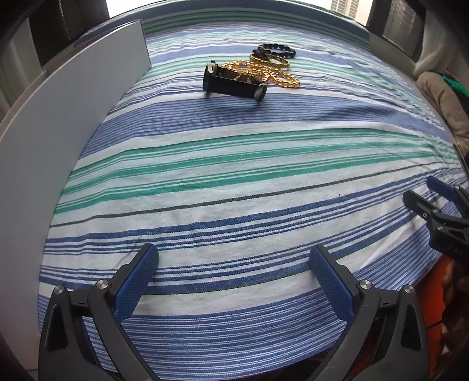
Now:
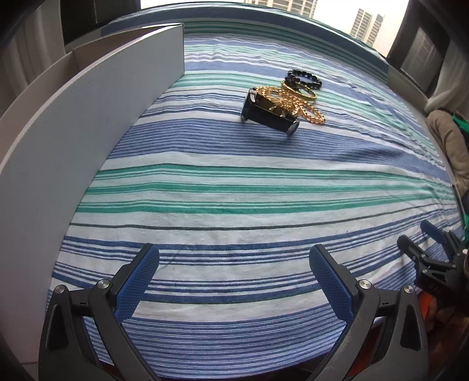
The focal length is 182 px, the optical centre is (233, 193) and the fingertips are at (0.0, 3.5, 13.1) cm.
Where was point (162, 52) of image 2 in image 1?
[122, 49]
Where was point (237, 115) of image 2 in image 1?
[201, 92]
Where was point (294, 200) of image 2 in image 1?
[267, 165]
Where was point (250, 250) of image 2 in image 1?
[217, 228]
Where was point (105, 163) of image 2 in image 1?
[77, 164]
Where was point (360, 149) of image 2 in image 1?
[345, 107]
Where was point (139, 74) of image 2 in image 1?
[101, 73]
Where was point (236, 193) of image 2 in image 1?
[198, 167]
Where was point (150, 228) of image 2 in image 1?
[113, 216]
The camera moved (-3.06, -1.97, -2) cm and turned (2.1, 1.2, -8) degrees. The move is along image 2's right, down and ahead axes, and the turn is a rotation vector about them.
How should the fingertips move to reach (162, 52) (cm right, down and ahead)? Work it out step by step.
Same point in image 1: (122, 49)
Lens distortion: too large to triangulate
Depth by eye ~ 17.8 cm
Right of the camera ~ -9.6 cm
Down from the camera ~ -19.3 cm
Offset = (right, down, depth) - fingertips = (-9.6, -19.3, 17.8) - (0.0, 3.5, 13.1) = (-9.6, -22.8, 4.7) cm
Is that point where the fingertips would close? no
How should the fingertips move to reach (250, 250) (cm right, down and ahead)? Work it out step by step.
Same point in image 1: (217, 228)
Lens distortion: small
With the camera's turn undone = (217, 228) rotated by (-2.1, -1.2, 8) degrees = (208, 232)
Shift in x = 208 - 250 = -42 px
Pixels from centre = 208 - 233 = -25 px
Depth = (focal length * move right - pixels from centre * move ahead) / shift = (182 * (-3.06) - (-25) * (-2)) / (-42) = (-556.92 - 50) / (-42) = -606.92 / (-42) = 14.5 cm
Right of the camera ~ 1.4 cm
Down from the camera ~ 4.7 cm
Offset = (right, down, depth) - fingertips = (1.4, 4.7, 14.5) - (0.0, 3.5, 13.1) = (1.4, 1.2, 1.4) cm
Is that point where the fingertips would close? maybe
